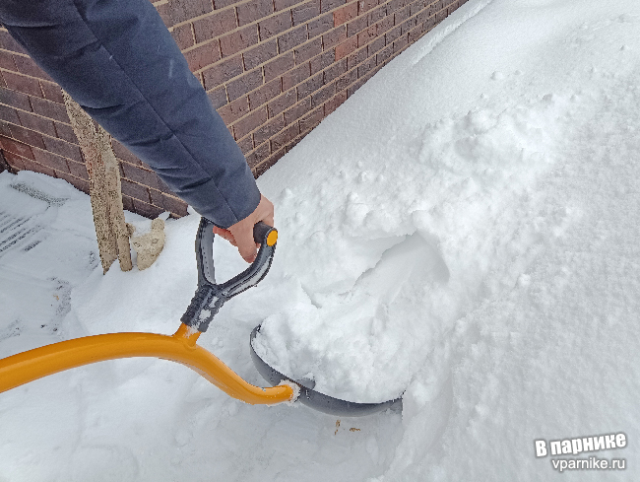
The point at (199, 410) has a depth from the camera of 1853 mm.
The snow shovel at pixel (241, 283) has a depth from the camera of 1465 mm.
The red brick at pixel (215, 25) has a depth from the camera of 2033 mm.
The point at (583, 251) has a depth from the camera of 1582 mm.
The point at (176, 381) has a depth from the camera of 1929 mm.
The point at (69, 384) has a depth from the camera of 1922 mm.
